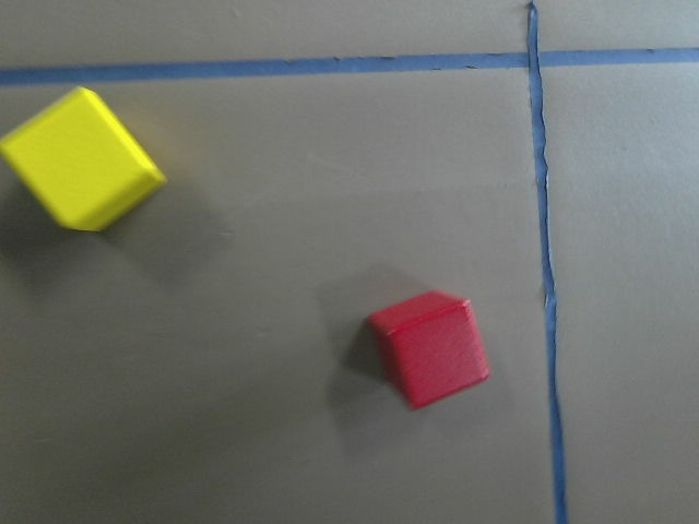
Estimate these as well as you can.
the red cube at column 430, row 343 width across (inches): 2.3
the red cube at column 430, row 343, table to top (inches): 1.9
